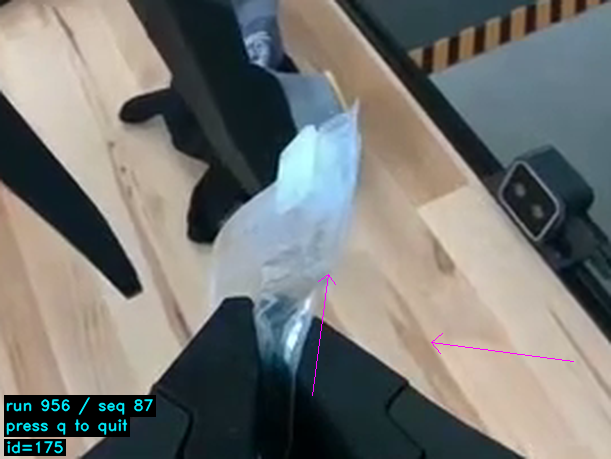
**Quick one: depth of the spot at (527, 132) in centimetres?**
149.9 centimeters

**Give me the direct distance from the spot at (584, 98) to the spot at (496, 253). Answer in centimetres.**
114.6 centimeters

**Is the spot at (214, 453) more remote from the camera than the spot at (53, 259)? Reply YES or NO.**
NO

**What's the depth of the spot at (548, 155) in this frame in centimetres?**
48.9 centimeters

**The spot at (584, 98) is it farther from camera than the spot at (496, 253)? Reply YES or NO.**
YES

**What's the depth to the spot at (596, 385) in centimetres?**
47.0 centimeters

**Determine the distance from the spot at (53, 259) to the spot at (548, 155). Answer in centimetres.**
33.6 centimeters

